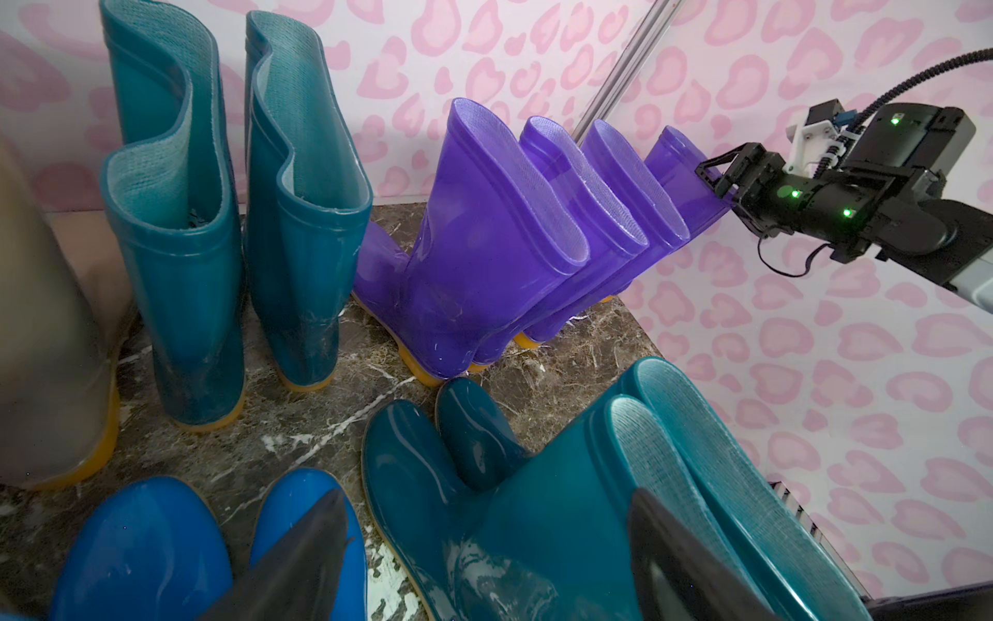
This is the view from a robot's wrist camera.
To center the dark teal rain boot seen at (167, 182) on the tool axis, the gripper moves 13.9 cm left and 6.6 cm up.
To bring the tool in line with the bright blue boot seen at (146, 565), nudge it left.
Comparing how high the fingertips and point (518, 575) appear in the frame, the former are higher.
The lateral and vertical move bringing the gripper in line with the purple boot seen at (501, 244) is 1.3 cm right and 0.8 cm up.
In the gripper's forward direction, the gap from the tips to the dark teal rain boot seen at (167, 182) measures 9.6 cm.
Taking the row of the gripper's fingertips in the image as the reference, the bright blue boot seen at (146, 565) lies below it.
